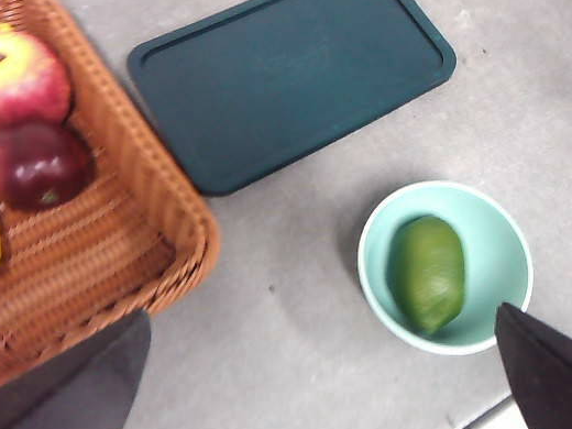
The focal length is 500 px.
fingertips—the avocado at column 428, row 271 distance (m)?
0.233

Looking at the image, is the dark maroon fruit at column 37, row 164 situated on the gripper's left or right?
left

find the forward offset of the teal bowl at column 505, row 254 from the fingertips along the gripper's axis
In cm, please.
21.8

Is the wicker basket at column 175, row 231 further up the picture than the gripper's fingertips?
yes

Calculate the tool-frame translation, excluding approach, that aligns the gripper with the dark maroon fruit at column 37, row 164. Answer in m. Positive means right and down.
(-0.193, +0.025)

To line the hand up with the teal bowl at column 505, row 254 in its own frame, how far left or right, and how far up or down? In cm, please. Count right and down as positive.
(+12.8, +9.2)

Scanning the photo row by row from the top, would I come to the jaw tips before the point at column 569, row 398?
yes

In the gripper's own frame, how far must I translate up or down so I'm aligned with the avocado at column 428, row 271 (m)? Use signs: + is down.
+0.096

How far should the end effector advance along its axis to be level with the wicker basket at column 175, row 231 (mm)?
221

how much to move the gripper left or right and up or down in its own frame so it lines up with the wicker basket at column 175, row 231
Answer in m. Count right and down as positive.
(-0.108, +0.075)

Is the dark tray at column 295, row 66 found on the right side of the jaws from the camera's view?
no

